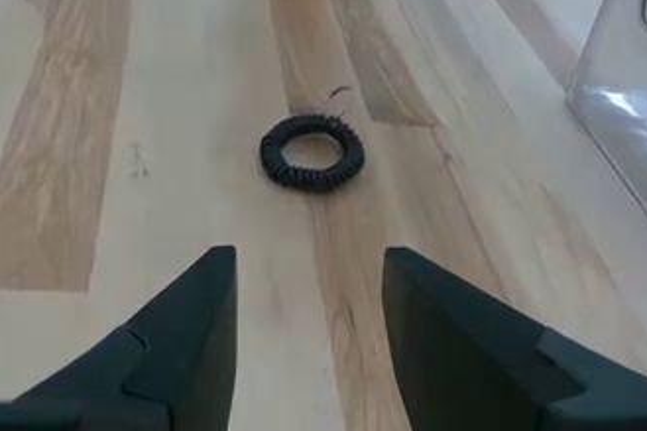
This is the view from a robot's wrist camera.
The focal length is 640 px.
**Question:** how far in front of the tool tip is the black coil at column 301, row 178, along the approach
Measure in centimeters.
**Answer:** 16.8

